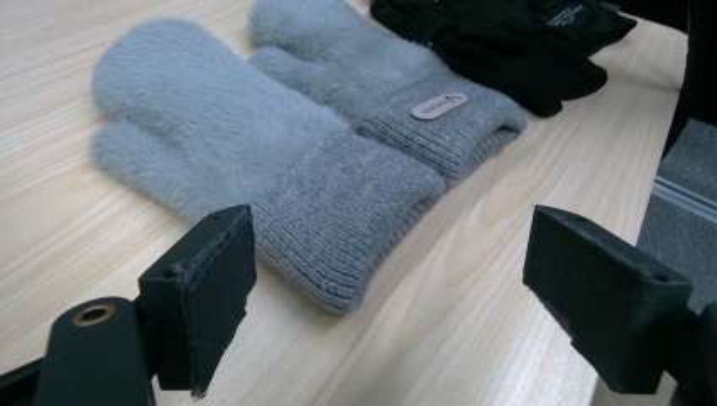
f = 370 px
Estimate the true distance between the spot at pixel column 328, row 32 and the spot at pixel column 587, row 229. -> 22.5 cm
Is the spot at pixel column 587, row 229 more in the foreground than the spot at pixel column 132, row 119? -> Yes
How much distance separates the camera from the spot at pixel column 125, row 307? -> 6.3 cm
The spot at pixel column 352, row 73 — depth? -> 23.3 cm
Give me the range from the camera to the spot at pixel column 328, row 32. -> 25.4 cm
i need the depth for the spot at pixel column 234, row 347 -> 14.5 cm
